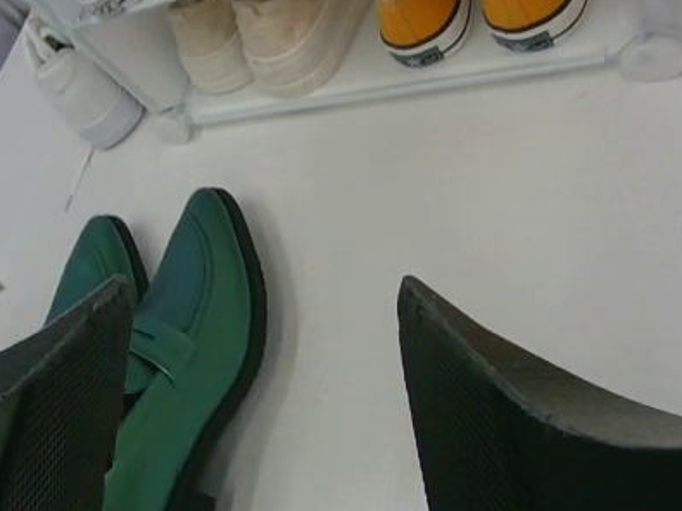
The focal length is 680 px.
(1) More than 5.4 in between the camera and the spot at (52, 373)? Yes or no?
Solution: No.
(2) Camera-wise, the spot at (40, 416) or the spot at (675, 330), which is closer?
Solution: Closer: the spot at (40, 416)
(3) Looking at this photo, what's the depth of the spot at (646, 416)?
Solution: It's roughly 3 in from the lens.
